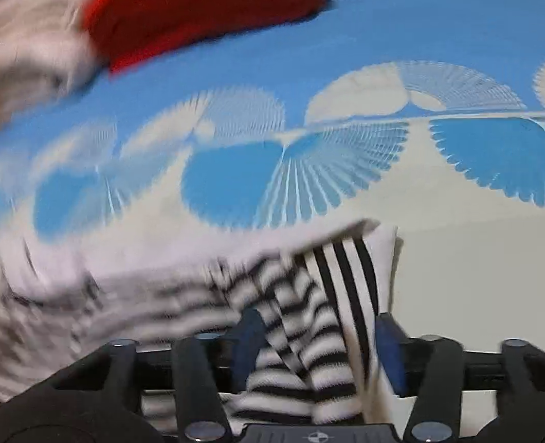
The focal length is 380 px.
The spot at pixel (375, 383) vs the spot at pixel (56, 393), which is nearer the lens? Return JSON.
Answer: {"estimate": "spot at pixel (56, 393)"}
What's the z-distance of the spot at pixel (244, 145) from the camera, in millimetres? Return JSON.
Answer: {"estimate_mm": 476}
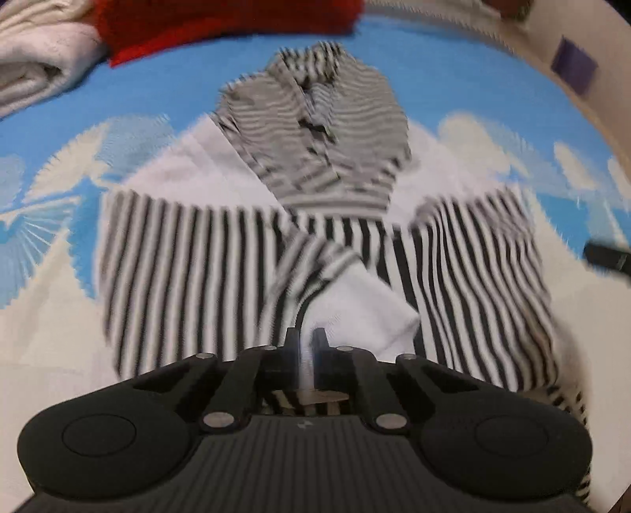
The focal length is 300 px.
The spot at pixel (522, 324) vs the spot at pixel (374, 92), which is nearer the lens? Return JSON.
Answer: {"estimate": "spot at pixel (522, 324)"}
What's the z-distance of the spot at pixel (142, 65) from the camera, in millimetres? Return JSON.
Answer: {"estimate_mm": 433}
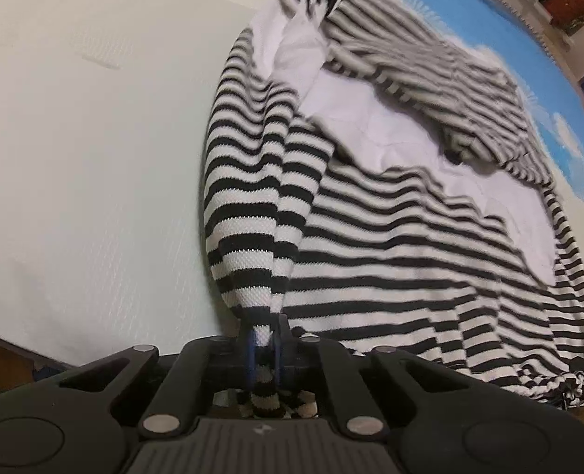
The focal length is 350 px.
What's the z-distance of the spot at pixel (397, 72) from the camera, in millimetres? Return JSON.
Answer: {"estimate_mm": 290}
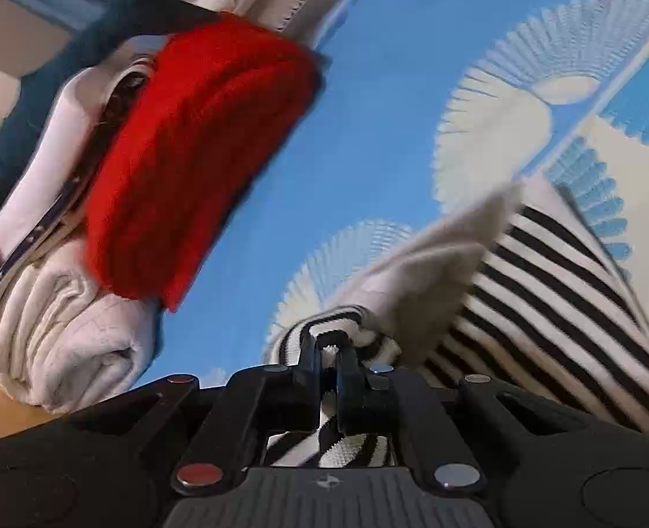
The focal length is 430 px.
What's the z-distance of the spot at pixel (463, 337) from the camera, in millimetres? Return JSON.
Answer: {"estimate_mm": 262}
